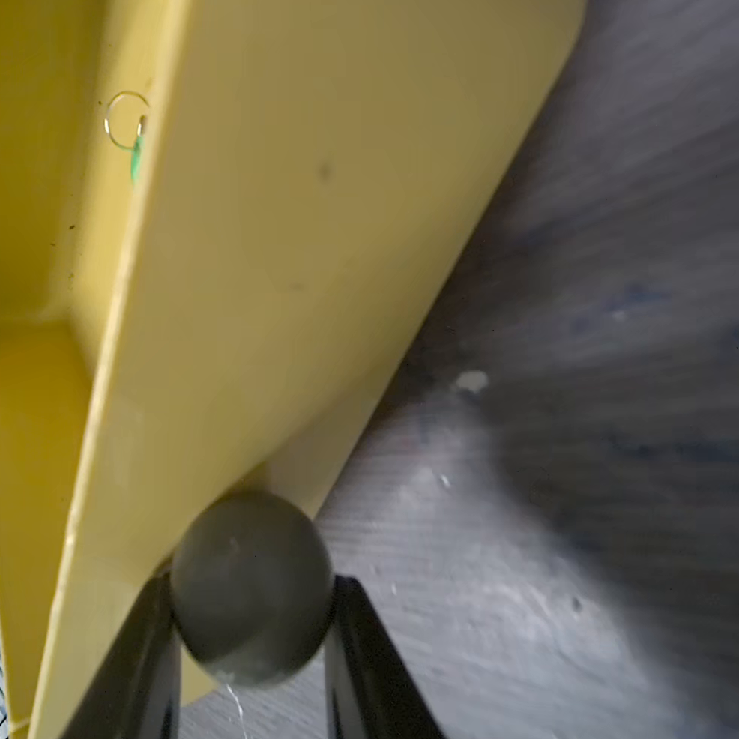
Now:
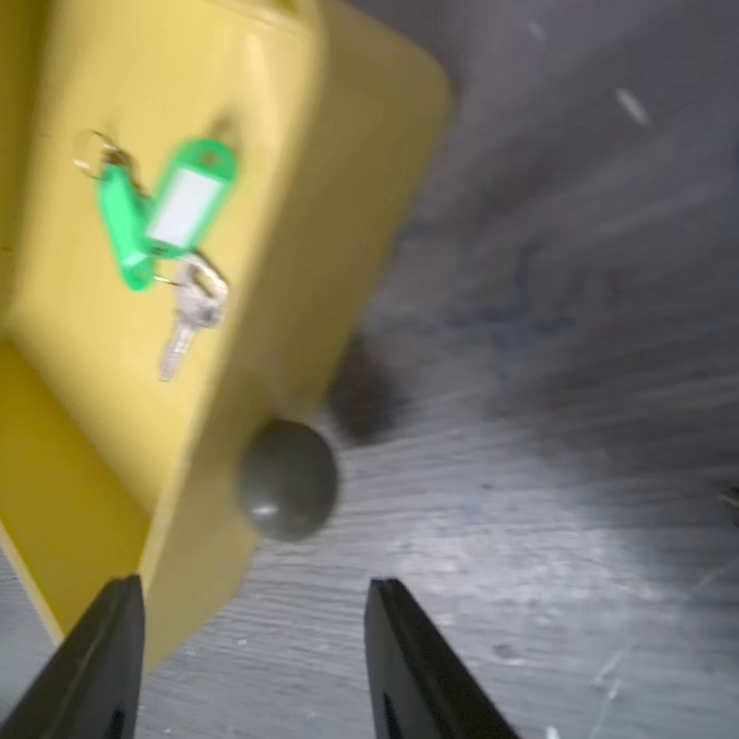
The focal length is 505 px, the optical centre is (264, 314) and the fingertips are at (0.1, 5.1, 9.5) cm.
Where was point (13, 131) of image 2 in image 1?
[71, 94]
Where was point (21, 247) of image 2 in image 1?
[81, 224]
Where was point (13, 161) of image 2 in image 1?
[65, 124]
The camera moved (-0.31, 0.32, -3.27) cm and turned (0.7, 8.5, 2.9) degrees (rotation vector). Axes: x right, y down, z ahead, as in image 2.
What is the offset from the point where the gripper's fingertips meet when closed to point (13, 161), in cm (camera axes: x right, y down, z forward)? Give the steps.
Same point in image 1: (65, 124)
Lens distortion: small
Corrected for the turn = (65, 124) rotated by (-0.7, -8.5, -2.9) degrees = (-37, 130)
Disparity in x = -37 - 13 = -50 px
Pixels from centre = -37 - 264 = -301 px
Depth = (focal length · move right - pixels from centre · move ahead) / disparity = (505 · (-0.31) - (-301) · (-3.27)) / (-50) = (-156.55 - 984.27) / (-50) = -1140.82 / (-50) = 22.8 cm
Right of the camera ≈ -11.3 cm
Down from the camera ≈ -6.5 cm
From the fingertips = (right, down, depth) - fingertips = (-11.3, -6.5, 22.8) - (0.1, 5.1, 9.5) = (-11.4, -11.6, 13.3) cm
If I closed now, would that point be between the fingertips? no
